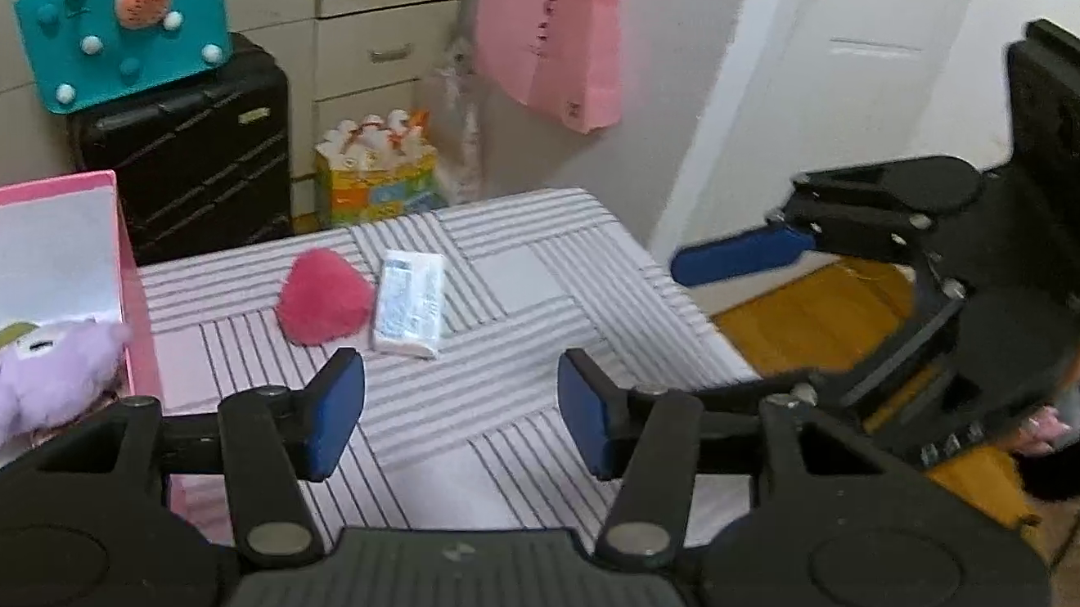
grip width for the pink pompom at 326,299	60 mm
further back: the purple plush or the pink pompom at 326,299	the pink pompom
